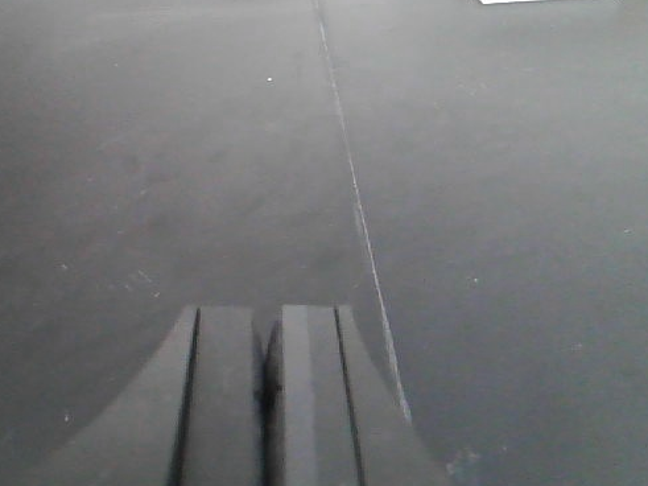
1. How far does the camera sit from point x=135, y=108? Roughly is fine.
Approx. 47 cm.
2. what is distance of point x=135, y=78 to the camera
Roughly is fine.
Approx. 51 cm.
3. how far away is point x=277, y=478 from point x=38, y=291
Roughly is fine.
Approx. 28 cm.
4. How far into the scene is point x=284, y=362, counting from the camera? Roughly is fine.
Approx. 10 cm.
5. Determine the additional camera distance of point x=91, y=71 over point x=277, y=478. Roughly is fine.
Approx. 44 cm.
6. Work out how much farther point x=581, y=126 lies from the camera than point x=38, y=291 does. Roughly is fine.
Approx. 12 cm.
